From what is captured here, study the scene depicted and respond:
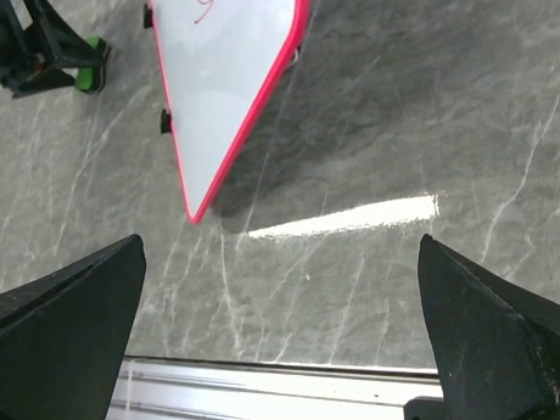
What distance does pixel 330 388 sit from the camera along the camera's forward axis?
15.59 inches

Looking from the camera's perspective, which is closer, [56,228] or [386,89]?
[386,89]

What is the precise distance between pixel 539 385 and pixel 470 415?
3.5cm

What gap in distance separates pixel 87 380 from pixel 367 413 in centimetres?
31.1

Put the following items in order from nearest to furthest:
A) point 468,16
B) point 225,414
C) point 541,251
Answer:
point 541,251 → point 468,16 → point 225,414

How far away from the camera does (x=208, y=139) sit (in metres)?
0.384

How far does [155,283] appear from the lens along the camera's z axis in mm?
521

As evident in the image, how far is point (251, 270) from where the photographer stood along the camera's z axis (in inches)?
17.98

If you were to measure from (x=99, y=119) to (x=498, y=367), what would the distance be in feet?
2.022

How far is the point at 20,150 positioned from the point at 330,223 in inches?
20.79

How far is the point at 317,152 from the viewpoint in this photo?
0.438 m

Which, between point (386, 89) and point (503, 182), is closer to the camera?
point (503, 182)

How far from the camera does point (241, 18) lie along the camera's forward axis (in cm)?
29.5

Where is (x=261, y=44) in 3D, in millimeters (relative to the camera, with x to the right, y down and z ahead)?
(-11, -95, 271)

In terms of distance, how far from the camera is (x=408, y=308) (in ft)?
1.222

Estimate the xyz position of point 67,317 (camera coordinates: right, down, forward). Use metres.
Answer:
(-0.045, 0.023, 0.103)

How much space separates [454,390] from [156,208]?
18.20 inches

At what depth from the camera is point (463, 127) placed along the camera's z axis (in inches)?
14.55

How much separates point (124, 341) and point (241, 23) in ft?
0.731

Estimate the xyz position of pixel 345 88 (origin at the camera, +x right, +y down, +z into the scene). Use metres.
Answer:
(0.060, -0.111, 0.432)

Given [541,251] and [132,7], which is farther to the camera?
[132,7]

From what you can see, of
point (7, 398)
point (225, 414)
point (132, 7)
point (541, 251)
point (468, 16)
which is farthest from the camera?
point (132, 7)

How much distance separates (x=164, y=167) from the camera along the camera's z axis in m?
0.540
